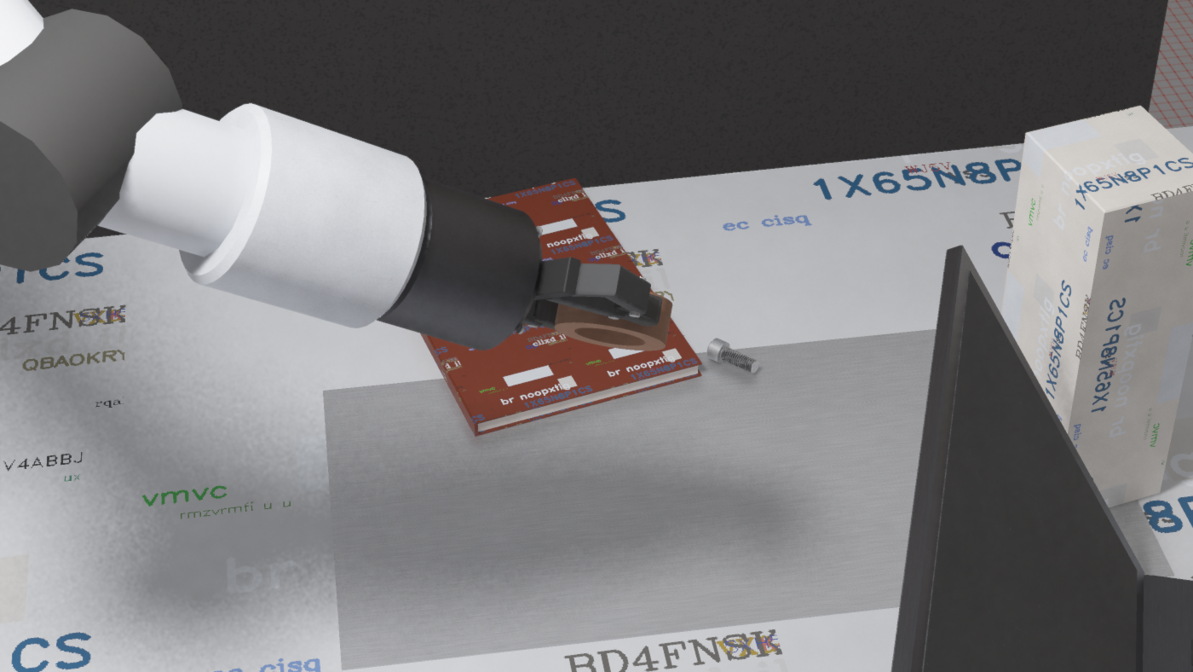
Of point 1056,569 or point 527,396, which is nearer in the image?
point 1056,569

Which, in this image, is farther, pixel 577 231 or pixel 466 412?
pixel 577 231

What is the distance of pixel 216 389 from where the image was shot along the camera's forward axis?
1194 millimetres

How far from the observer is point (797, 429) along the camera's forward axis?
3.808 feet

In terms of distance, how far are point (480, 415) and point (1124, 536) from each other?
13.53 inches

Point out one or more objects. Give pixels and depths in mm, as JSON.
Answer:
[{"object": "box", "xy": [1106, 288], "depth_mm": 1008}]

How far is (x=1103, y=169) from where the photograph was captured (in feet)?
3.29

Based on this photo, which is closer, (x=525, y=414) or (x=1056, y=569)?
(x=1056, y=569)

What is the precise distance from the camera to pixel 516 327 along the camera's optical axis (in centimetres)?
89.9

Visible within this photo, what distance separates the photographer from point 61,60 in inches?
30.91

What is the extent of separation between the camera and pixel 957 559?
0.83m

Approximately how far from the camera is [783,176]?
1.35 meters

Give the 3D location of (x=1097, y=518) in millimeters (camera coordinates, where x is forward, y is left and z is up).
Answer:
(1014, -237, -86)

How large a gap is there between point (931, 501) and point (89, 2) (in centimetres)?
84.9

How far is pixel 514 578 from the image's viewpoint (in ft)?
3.53

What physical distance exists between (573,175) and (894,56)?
25.6cm

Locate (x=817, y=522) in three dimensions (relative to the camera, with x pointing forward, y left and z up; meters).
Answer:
(1.104, -0.114, -0.096)

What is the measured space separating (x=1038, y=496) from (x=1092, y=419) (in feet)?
0.42
